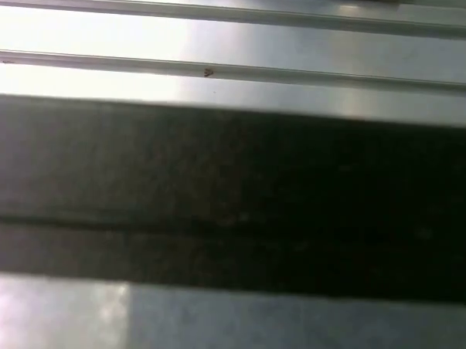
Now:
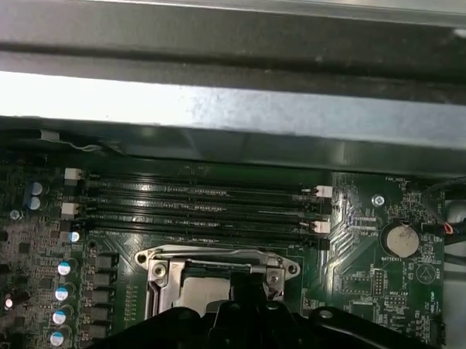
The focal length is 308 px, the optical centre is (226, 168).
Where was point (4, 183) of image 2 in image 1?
out of view
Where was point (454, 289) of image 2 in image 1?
out of view
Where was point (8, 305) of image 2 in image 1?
out of view
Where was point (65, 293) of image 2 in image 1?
out of view
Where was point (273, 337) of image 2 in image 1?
out of view
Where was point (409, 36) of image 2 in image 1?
on the gripper
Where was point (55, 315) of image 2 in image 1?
out of view
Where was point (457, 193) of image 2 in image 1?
out of view
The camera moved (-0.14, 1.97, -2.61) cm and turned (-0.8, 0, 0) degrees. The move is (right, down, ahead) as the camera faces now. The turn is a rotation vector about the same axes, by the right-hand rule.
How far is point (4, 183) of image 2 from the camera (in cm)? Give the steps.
Same point in image 1: out of view, so can't triangulate
Estimated depth ≈ 19.3 cm
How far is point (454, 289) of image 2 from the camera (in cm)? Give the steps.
Same point in image 1: out of view, so can't triangulate
Estimated depth ≈ 20.5 cm
